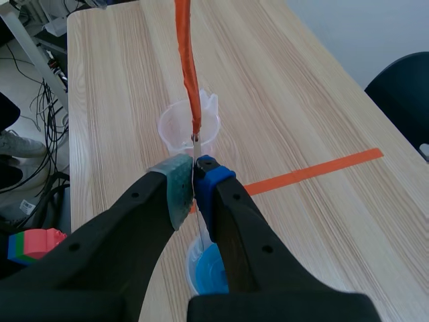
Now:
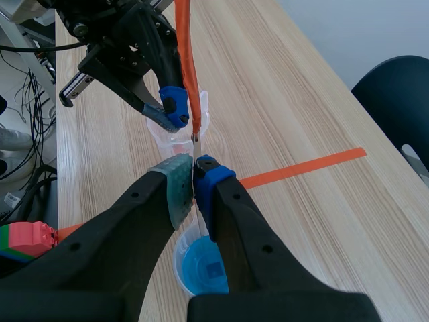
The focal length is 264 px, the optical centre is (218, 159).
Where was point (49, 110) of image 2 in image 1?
[63, 118]
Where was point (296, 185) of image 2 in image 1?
[310, 188]
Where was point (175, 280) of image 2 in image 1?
[189, 287]
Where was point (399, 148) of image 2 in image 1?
[418, 148]
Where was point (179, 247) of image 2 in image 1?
[192, 254]
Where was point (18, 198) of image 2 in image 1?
[33, 205]
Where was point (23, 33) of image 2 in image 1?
[37, 44]
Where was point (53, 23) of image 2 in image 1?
[65, 33]
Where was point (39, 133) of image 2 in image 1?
[53, 141]
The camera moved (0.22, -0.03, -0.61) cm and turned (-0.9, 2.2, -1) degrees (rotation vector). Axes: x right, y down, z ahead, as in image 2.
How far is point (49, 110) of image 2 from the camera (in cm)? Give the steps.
In image 1: (63, 118)
Lens distortion: small
Without the rotation = (63, 118) rotated by (0.9, -2.2, 1) degrees = (49, 110)
Parallax in x = 49 - 49 = 0 px, too small to triangulate
Depth by eye ≈ 129.9 cm
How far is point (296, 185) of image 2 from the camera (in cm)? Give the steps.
In image 1: (310, 188)
Lens distortion: small
Without the rotation = (310, 188) rotated by (0.9, -2.2, 1) degrees = (298, 185)
Parallax in x = 298 - 296 = 2 px, too small to triangulate
Depth by eye ≈ 44.3 cm
